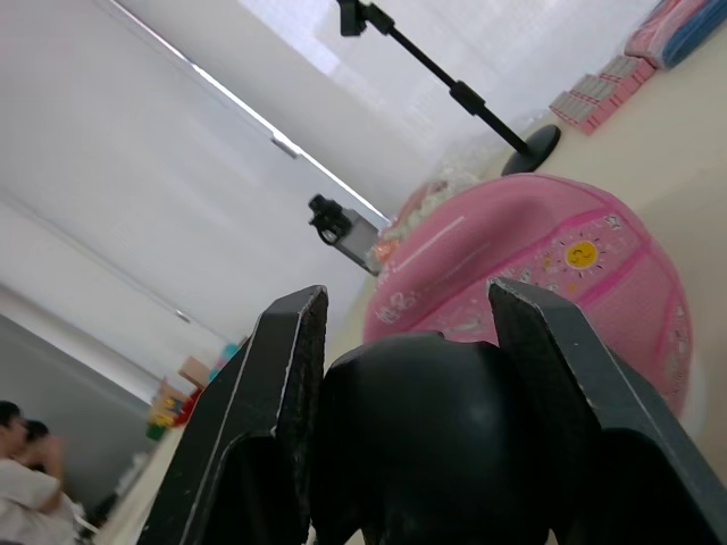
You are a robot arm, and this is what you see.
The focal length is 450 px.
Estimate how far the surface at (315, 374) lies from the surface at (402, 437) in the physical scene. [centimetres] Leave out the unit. 2
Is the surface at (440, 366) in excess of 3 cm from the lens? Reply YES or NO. YES.
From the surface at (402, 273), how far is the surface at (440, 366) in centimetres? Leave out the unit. 19
